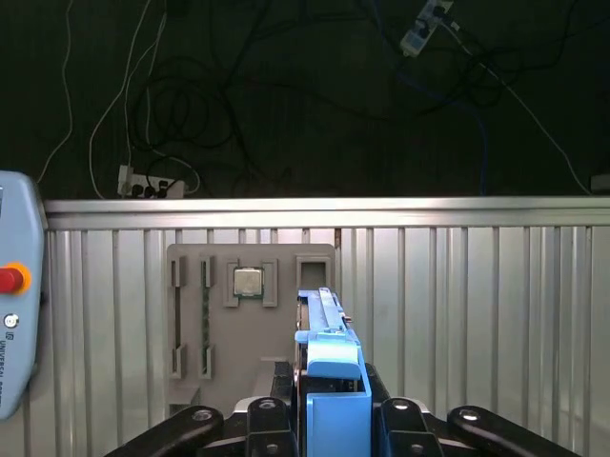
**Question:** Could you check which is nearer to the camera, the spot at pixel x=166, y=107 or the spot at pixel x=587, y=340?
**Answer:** the spot at pixel x=587, y=340

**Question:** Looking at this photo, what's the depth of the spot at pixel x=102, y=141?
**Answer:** roughly 1.31 m

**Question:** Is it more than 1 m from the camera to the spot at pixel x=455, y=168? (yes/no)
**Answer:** yes

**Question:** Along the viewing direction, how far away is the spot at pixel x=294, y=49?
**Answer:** roughly 1.28 m

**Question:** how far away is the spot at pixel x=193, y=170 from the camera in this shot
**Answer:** roughly 1.30 m

